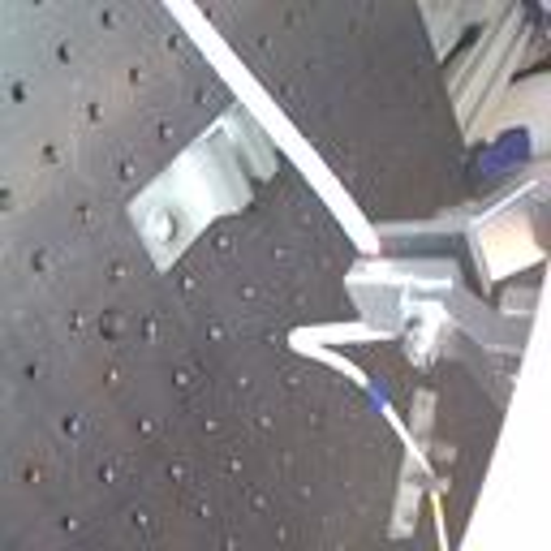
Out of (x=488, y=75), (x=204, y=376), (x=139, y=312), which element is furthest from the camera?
(x=488, y=75)

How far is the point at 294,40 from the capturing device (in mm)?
255

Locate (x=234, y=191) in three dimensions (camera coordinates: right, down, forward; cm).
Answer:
(-1.7, -2.9, 20.1)

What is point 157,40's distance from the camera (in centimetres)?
20.5

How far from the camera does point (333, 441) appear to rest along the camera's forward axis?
28.0 centimetres

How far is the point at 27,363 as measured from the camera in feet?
0.572

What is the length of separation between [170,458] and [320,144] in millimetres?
158

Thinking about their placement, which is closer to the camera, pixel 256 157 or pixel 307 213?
pixel 256 157

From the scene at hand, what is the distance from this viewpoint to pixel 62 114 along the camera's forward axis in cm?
18.1

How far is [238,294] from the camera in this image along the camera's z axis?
0.236 meters

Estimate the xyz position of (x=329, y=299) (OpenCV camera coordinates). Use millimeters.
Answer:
(34, 9, 274)

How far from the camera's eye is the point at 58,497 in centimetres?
18.1

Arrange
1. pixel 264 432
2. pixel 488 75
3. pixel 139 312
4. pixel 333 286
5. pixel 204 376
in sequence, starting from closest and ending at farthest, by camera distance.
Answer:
pixel 139 312, pixel 204 376, pixel 264 432, pixel 333 286, pixel 488 75

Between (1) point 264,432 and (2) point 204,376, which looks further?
(1) point 264,432

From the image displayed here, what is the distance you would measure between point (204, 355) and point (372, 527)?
0.169 meters

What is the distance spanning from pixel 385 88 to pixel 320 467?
19.6 cm

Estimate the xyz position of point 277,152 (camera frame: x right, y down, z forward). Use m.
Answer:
(0.003, -0.052, 0.248)

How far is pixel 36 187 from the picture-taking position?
0.175 metres

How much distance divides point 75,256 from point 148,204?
0.038m

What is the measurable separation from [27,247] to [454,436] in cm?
34.0

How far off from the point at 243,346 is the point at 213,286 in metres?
0.030

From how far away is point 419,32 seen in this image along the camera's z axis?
329 mm

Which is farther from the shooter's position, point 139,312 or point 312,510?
point 312,510
